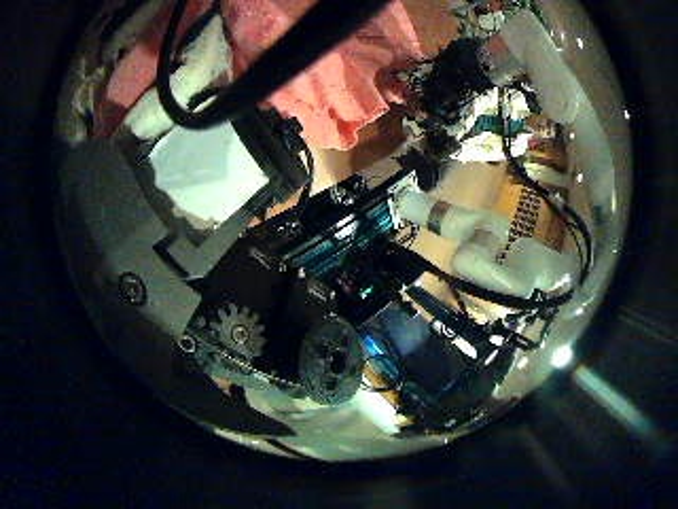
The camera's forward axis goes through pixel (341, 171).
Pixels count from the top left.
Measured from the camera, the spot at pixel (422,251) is two hundred four centimetres away.
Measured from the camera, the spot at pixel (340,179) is thirty-two centimetres away.
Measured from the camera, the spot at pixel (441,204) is thirty-seven centimetres away.
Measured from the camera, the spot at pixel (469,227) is twenty-nine centimetres away.
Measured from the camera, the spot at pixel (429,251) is two hundred thirteen centimetres away.
